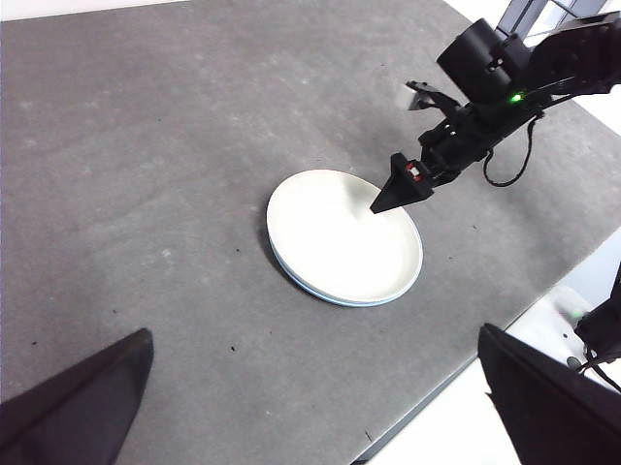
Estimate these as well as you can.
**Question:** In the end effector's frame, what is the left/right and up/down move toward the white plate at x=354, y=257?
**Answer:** Right 4.5 cm, then down 14.9 cm.

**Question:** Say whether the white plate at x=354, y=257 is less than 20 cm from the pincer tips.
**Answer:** No.

